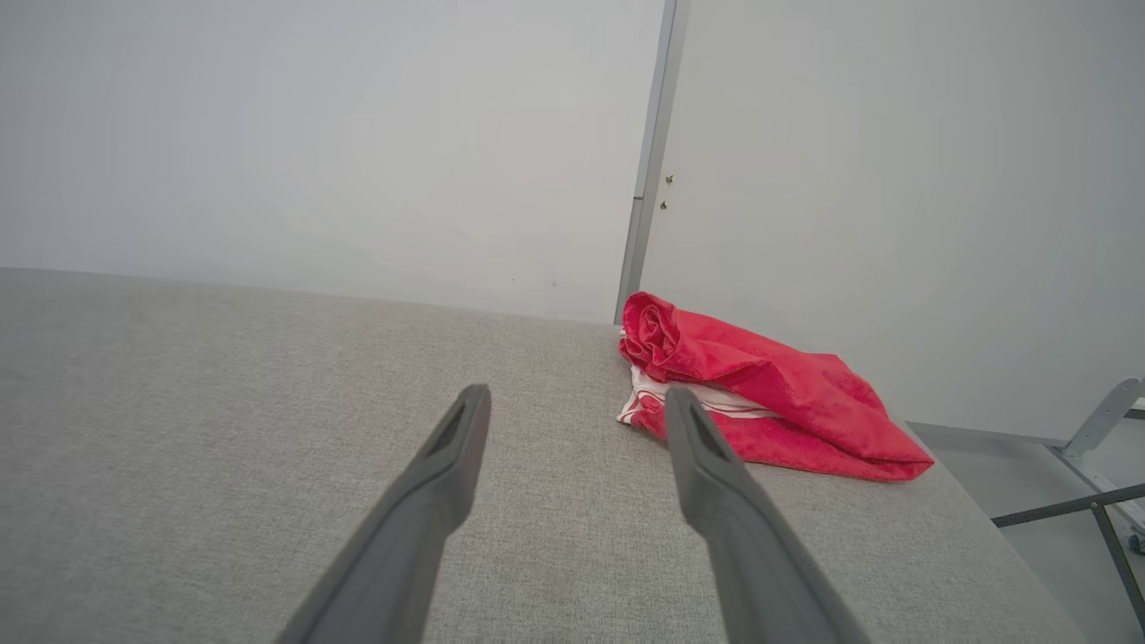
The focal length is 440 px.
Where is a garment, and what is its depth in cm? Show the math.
Pixel: (769, 394)
Endpoints: (621, 354), (930, 457)
Apparent span = √((930 − 621)² + (457 − 354)²) = 326 px
True span ≈ 23.1 cm
Distance = focal length × true span ÷ apparent span = 440 × 23.1 ÷ 326 = 31.2 cm
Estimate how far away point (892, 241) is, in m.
0.700
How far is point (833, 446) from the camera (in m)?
0.309
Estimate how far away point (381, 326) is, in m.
0.386
